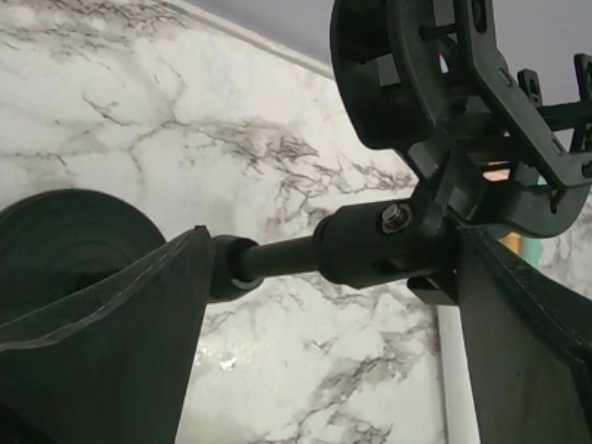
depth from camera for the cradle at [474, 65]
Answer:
6 inches
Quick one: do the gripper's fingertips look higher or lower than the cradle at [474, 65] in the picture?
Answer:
lower
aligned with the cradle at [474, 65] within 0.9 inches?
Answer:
no
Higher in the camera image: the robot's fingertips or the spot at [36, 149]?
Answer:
the spot at [36, 149]
